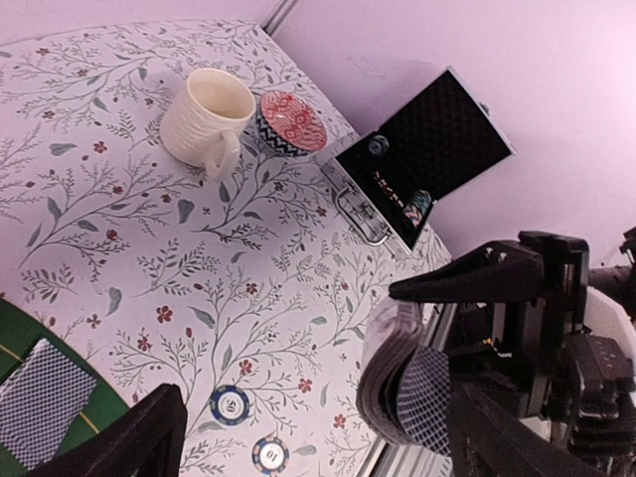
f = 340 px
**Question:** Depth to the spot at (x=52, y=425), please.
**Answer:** 17.5 centimetres

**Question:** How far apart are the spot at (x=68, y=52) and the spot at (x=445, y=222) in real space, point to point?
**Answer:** 79.1 centimetres

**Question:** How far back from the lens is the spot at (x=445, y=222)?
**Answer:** 74.3 centimetres

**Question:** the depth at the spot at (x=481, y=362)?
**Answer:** 17.6 centimetres

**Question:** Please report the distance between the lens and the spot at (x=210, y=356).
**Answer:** 29.9 centimetres

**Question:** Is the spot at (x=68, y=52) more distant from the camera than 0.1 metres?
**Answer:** Yes

